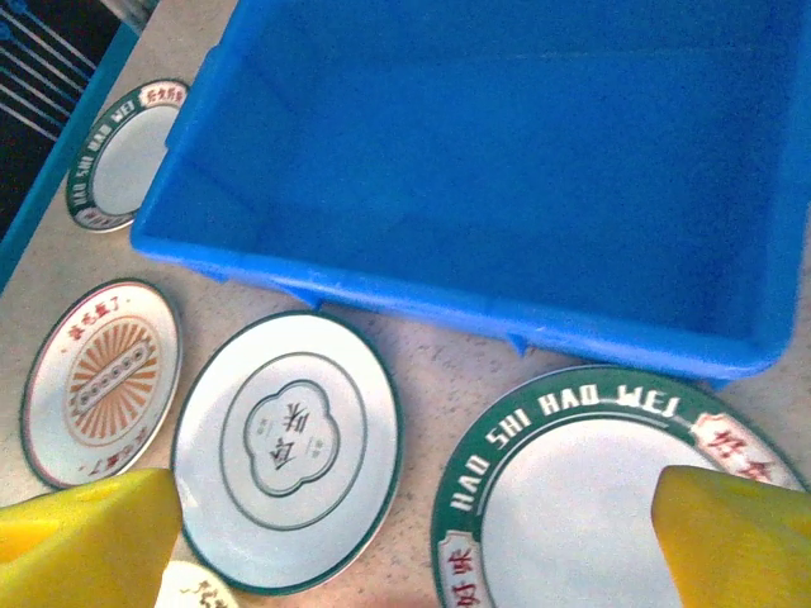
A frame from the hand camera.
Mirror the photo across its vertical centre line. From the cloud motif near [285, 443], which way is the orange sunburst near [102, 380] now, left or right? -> Right.
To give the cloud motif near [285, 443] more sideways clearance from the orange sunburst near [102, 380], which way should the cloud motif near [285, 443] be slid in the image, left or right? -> Right.
